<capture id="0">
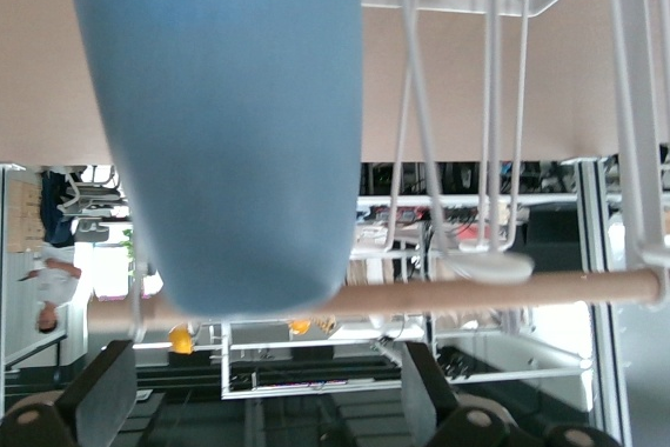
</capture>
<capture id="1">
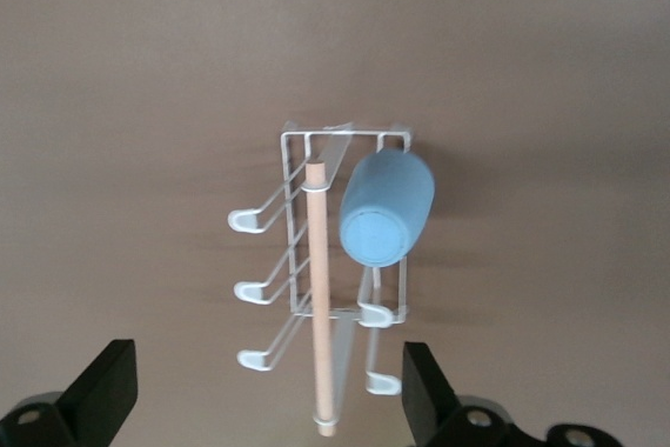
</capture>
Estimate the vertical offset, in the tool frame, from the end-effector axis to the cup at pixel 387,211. Looks like 37 mm up.
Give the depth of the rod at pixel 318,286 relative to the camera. Roughly 349 mm from the viewpoint.
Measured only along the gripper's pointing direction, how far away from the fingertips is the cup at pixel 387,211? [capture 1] Close to 172 mm.
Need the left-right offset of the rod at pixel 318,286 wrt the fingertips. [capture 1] About 26 mm right.
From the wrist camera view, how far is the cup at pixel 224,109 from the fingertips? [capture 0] I estimate 98 mm.
